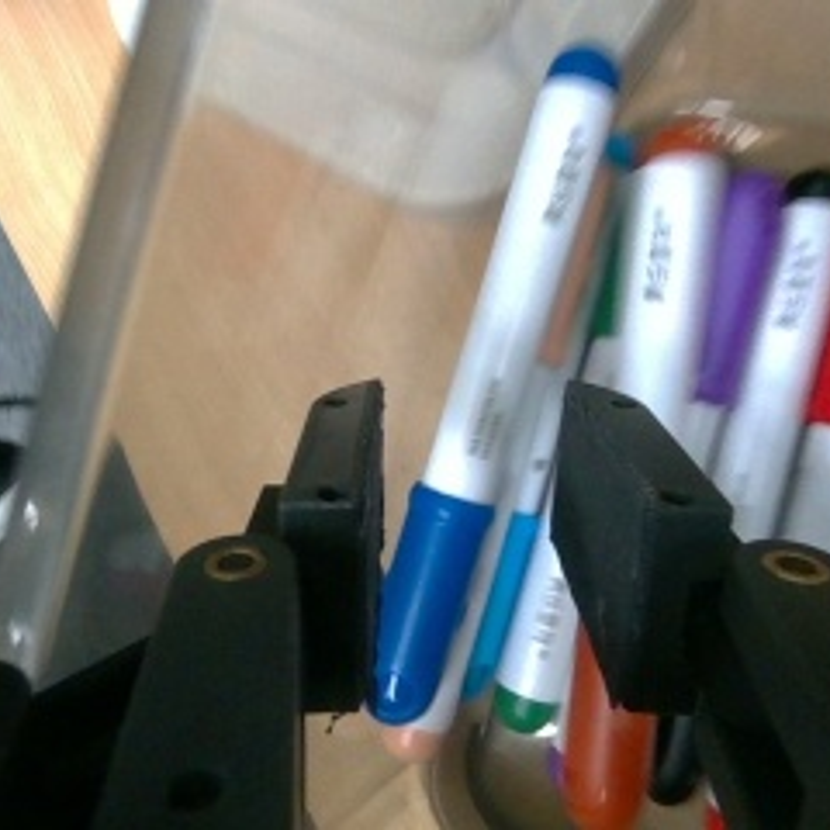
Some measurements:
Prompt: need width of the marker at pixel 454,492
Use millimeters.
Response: 14 mm

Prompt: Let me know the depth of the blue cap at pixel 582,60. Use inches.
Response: 5.6 in

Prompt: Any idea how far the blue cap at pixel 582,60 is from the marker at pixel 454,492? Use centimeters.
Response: 8.7 cm

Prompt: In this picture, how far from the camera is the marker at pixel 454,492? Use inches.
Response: 5.8 in

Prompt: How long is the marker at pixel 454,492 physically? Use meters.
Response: 0.137 m

